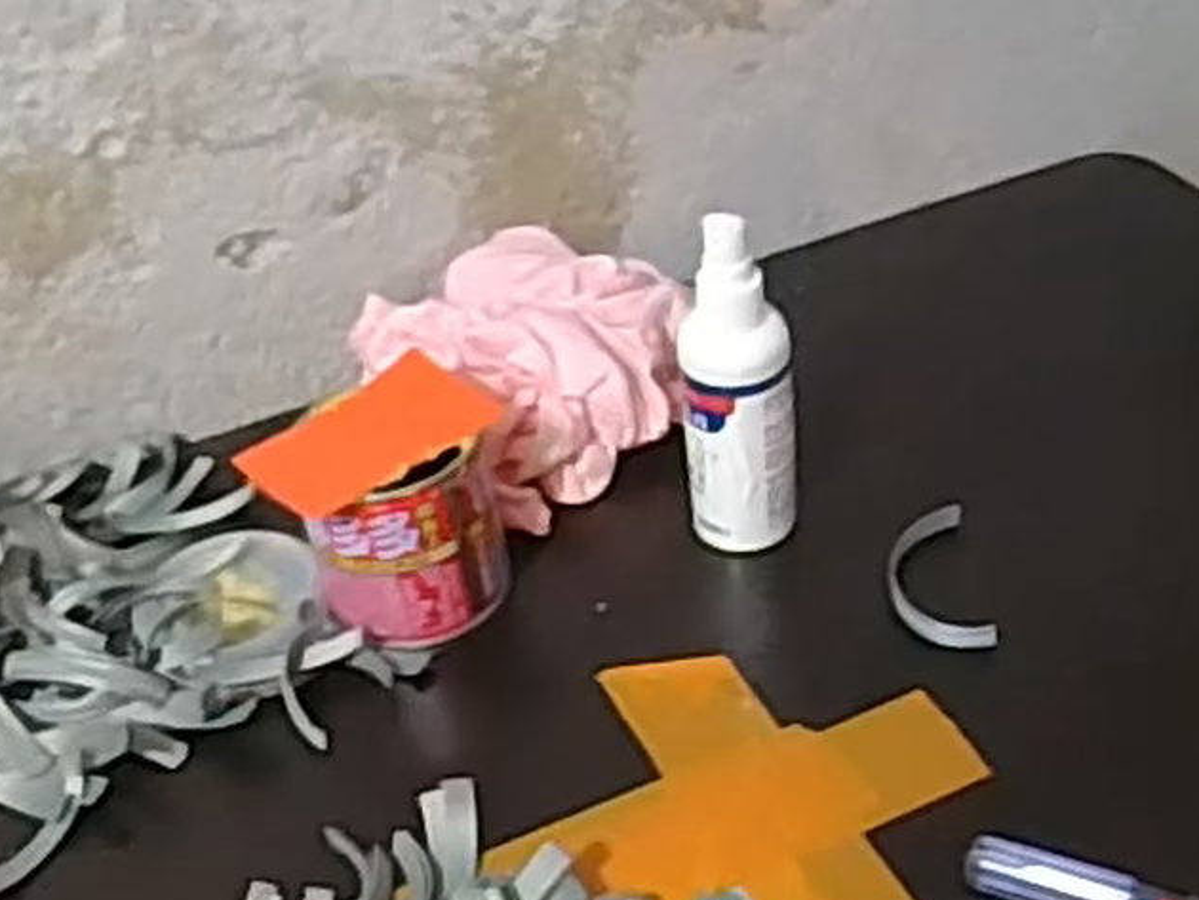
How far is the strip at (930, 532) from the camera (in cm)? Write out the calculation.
Opposite edges: (940, 506), (984, 651)
Real span ~ 5.5 cm
Span in pixels = sqrt((984 - 940)**2 + (651 - 506)**2) = 152 px
Focal length ~ 1510 px
Distance from the camera = focal length * real span / span in pixels = 1510 * 5.5 / 152 = 54.6 cm
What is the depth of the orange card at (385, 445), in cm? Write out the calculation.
Opposite edges: (272, 500), (472, 379)
Real span ~ 7.9 cm
Span in pixels = sqrt((472 - 272)**2 + (500 - 379)**2) = 234 px
Distance from the camera = focal length * real span / span in pixels = 1510 * 7.9 / 234 = 51.0 cm
